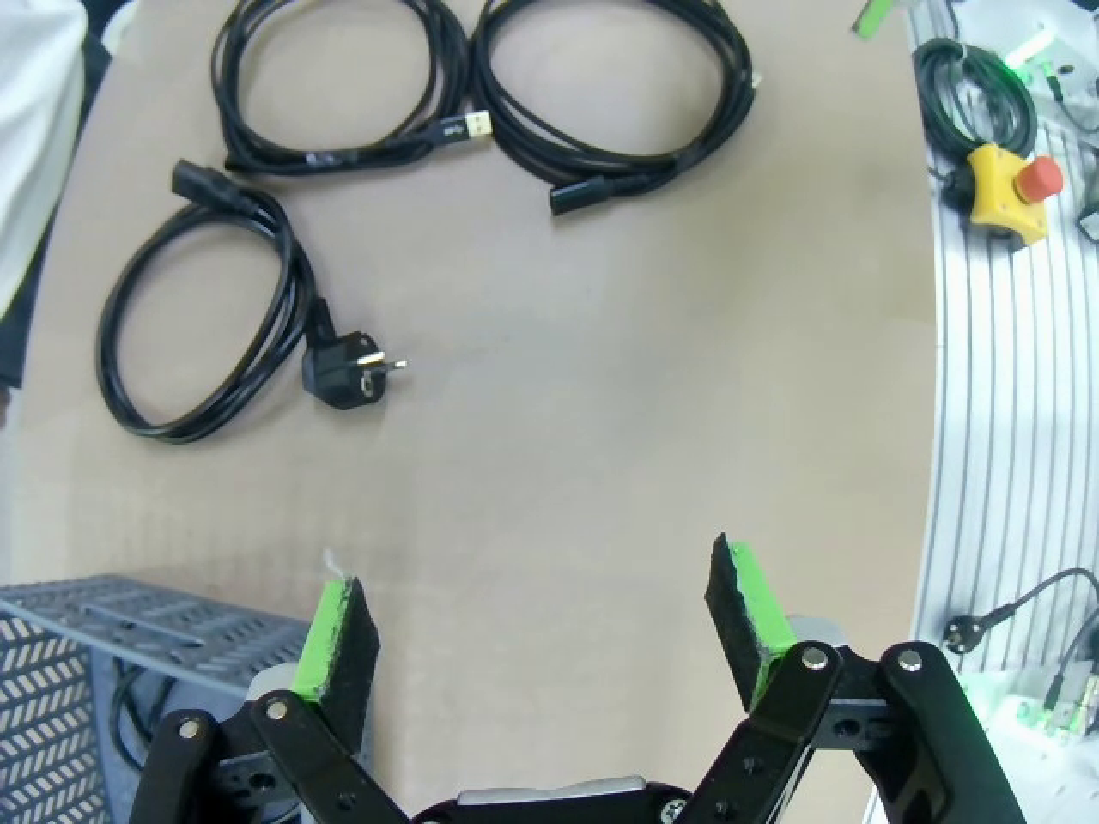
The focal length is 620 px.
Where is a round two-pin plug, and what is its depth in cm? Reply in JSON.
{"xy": [344, 371], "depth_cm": 29.3}
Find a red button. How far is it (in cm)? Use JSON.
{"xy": [1041, 179], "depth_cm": 38.6}
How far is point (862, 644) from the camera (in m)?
0.32
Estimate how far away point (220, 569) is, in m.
0.32
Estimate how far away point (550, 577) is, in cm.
31.6
